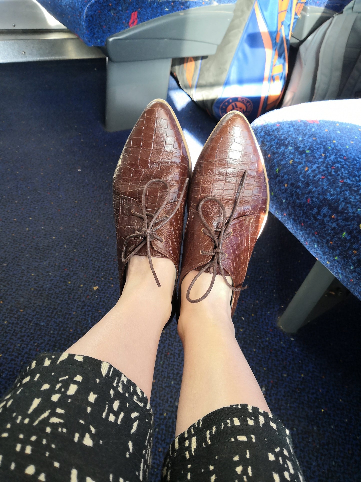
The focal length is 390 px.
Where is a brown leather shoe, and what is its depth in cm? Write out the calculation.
Location: (151, 189)
Edges: (161, 100), (172, 315)
Span in pixels = √((172 − 161)² + (315 − 100)²) = 215 px
True span ≈ 25.1 cm
Distance from the camera = focal length × true span / span in pixels = 390 × 25.1 / 215 = 45.5 cm
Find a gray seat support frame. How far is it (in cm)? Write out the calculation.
Location: (155, 58)
Edges: (105, 112), (232, 4)
Span in pixels = √((232 − 105)² + (112 − 4)²) = 167 px
True span ≈ 26.0 cm
Distance from the camera = focal length × true span / span in pixels = 390 × 26.0 / 167 = 60.7 cm
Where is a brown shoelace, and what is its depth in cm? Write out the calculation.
Location: (217, 242)
Edges: (200, 301), (245, 170)
Span in pixels = √((245 − 200)² + (301 − 170)²) = 139 px
True span ≈ 14.8 cm
Distance from the camera = focal length × true span / span in pixels = 390 × 14.8 / 139 = 41.5 cm
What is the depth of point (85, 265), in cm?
49.8
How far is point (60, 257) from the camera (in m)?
0.500
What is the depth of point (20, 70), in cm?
76.9
